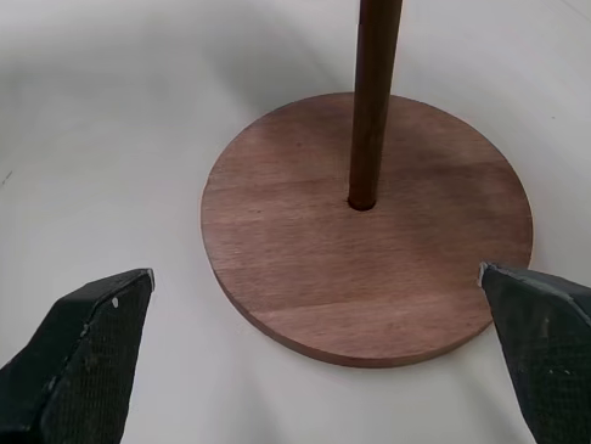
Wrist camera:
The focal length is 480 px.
[request] For this image, is the camera closer to point (297,363) or not, when compared with point (142,168)? Return a boolean.
[reply] true
[request] Would point (101,141) be more than 37 centimetres from the camera in this shot? Return a boolean.
[reply] false
[request] Range to point (527,338)?
[reply] 8.6 centimetres
[request] How far off is point (477,253) from whoever took this picture?
[reply] 19.5 centimetres
[request] Report the point-to-point distance between point (219,320) and point (477,253).
[reply] 10.7 centimetres
[request] how about point (219,320), is it farther than 30 centimetres from the camera
Return a boolean.
[reply] false
